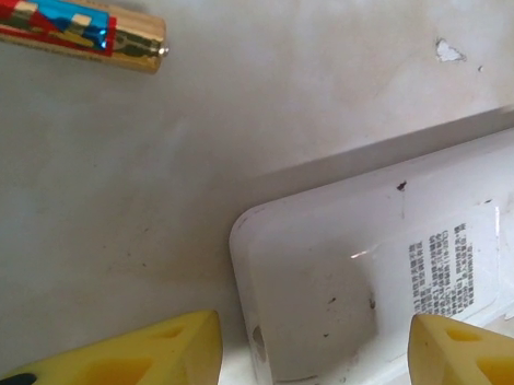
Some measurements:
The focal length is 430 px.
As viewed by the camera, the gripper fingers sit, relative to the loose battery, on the right.
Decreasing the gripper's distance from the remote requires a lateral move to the right.
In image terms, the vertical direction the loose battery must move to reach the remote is down.
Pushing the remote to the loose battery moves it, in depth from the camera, closer
